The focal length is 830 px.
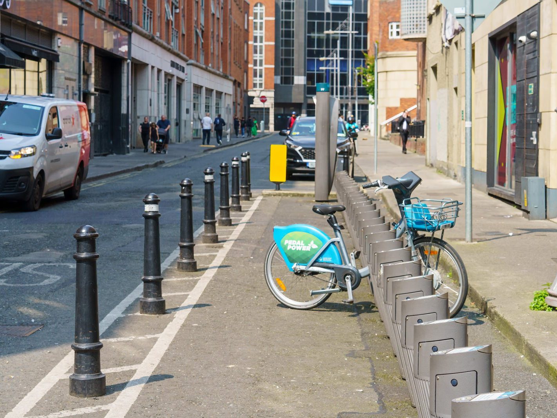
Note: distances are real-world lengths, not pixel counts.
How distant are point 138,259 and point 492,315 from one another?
4498 millimetres

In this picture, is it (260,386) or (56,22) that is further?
(56,22)

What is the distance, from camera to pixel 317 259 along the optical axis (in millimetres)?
7250

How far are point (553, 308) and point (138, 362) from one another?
339cm

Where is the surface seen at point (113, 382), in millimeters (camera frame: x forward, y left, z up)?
(5223, 1045, -1098)

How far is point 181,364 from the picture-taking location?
5637 millimetres

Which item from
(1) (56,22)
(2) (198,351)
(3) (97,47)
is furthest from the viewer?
(3) (97,47)

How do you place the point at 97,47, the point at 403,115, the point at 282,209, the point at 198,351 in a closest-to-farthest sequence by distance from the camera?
the point at 198,351 → the point at 282,209 → the point at 97,47 → the point at 403,115

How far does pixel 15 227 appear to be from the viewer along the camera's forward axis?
1239 centimetres

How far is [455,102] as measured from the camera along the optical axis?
23.2m

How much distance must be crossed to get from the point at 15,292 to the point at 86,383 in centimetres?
317

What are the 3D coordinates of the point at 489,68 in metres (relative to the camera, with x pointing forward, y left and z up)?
(17.66, -4.51, 3.01)

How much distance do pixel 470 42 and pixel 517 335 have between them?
5150 mm

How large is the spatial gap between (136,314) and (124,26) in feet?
104

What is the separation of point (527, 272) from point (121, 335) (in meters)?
4.28

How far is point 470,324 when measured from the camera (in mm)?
6832

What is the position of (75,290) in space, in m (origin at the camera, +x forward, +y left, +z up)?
(8.09, 2.00, -0.80)

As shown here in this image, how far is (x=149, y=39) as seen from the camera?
140ft

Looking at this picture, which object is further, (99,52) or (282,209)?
(99,52)

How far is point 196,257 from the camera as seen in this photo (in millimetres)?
10016

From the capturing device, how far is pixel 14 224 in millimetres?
12656

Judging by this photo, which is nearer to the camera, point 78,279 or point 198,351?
point 78,279

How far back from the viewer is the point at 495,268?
864 centimetres
